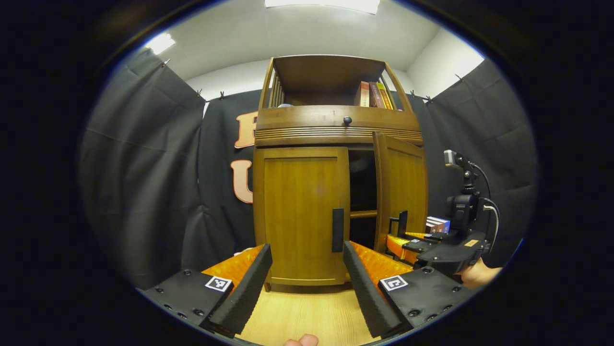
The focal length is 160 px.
Along the viewing direction, how far away is the spot at 329,118 in mm? Answer in a sentence. I'd estimate 450 mm.
Along the viewing direction, how far away is the spot at 203,259 in mm? Answer in a sentence. I'd estimate 725 mm.
Along the viewing direction, how far away is the spot at 186,219 in mm? Answer in a sentence. I'd estimate 730 mm.
Along the viewing direction, how far away is the spot at 312,173 in mm? Answer in a sentence. I'd estimate 441 mm.
Along the viewing direction, how far away is the spot at 247,128 in mm? Answer in a sentence. I'd estimate 983 mm.
Along the viewing direction, how far away is the spot at 334,194 in mm? Answer in a sentence. I'd estimate 434 mm.
What's the distance from my viewpoint to the spot at 288,220 in mm? Tell me briefly. Roughly 434 mm from the viewpoint.
Work out how far the spot at 186,219 is from the spot at 329,118. Answer in mm. Tell me briefly. Straight line: 1029 mm.
